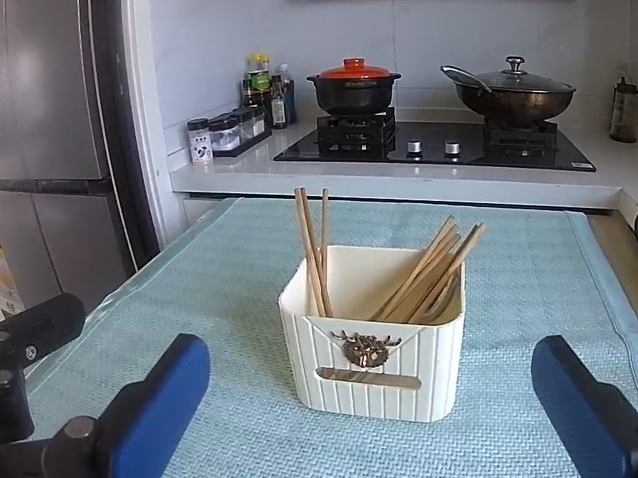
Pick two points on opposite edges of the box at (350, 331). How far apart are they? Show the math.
Real size ≈ 15.4 cm
Opposite edges: (283, 327), (461, 338)
Size in the image = √((461 − 283)² + (338 − 327)²) = 178 px
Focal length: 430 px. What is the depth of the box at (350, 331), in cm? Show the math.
Distance = focal length × real size / size in the image = 430 × 15.4 / 178 = 37.2 cm
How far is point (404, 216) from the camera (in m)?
0.821
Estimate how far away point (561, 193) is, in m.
0.802
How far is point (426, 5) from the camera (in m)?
1.241
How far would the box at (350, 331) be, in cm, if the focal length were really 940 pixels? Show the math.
Distance = focal length × real size / size in the image = 940 × 15.4 / 178 = 81.3 cm
